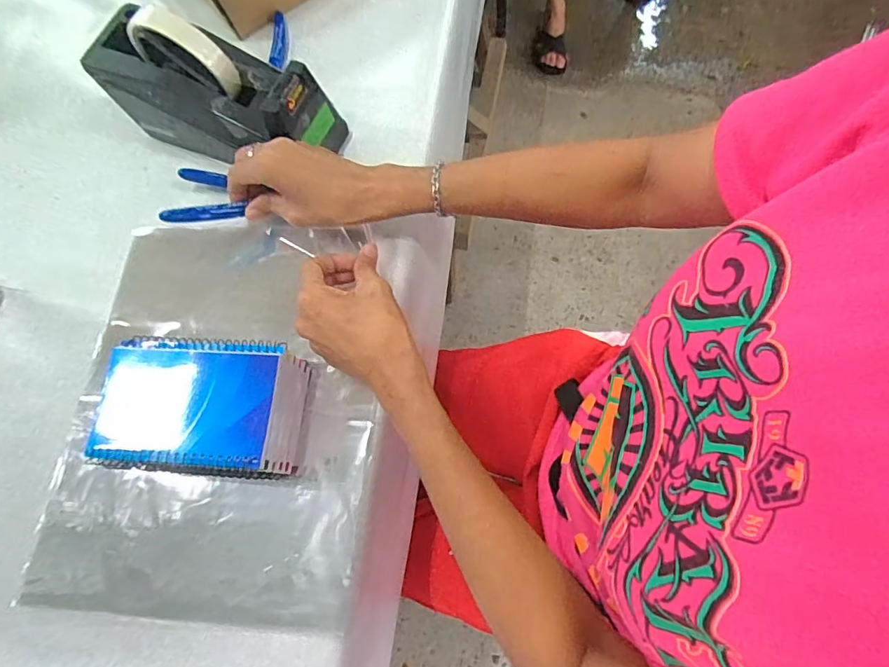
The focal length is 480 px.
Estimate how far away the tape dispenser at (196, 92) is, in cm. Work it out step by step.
Opposite edges: (89, 46), (344, 147)
Physical size ≈ 25.1 cm
Size in pixels = sqrt((344 - 89)^2 + (147 - 46)^2) = 274 px
Distance from the camera = focal length * physical size / size in pixels = 480 * 25.1 / 274 = 44.0 cm
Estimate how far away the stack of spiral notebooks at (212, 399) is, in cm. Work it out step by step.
Opposite edges: (97, 400), (305, 415)
Physical size ≈ 16.3 cm
Size in pixels = sqrt((305 - 97)^2 + (415 - 400)^2) = 209 px
Distance from the camera = focal length * physical size / size in pixels = 480 * 16.3 / 209 = 37.4 cm
